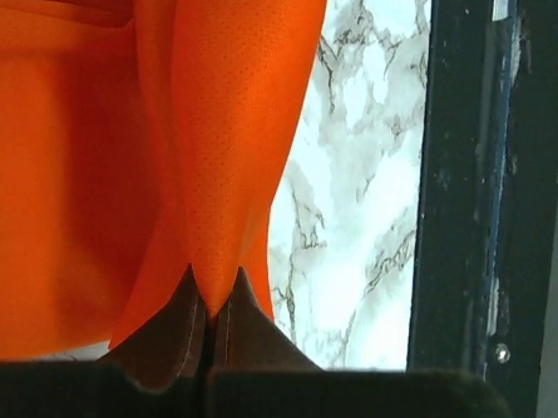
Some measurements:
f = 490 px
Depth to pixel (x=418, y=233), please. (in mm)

Approximately 268 mm

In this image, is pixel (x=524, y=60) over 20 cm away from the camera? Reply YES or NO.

YES

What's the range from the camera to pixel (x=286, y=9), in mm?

Approximately 115 mm

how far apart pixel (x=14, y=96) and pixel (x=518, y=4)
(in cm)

Approximately 27.2 cm

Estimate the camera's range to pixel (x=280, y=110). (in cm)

Approximately 12.2 cm

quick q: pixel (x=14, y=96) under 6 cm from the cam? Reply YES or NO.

NO

